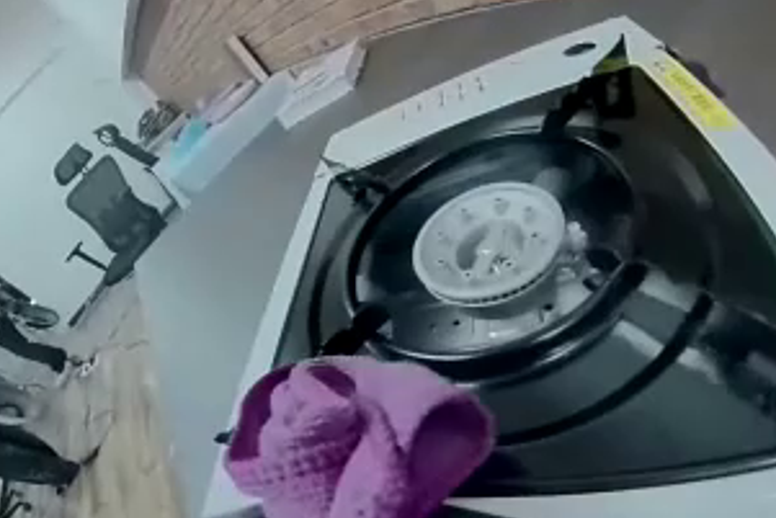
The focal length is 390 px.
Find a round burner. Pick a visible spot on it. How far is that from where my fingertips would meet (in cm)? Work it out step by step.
Where the fingertips would meet: pixel (326, 497), depth ≈ 10.7 cm
Round burner: pixel (491, 240), depth ≈ 16.9 cm
Ahead = object depth - fingertip depth = 16.9 - 10.7 = 6.2 cm
Right of the fingertips ≈ 7.1 cm
Down from the fingertips ≈ -8.6 cm
Straight-line distance = √(ahead² + right² + down²) = √(6.2² + 7.1² + (-8.6)²) = 12.8 cm
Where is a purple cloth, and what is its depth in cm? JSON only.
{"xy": [346, 452], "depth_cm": 8.6}
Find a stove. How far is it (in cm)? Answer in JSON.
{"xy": [565, 228], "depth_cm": 14.1}
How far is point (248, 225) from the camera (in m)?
0.556
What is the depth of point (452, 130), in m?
0.226
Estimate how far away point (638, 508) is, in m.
0.080
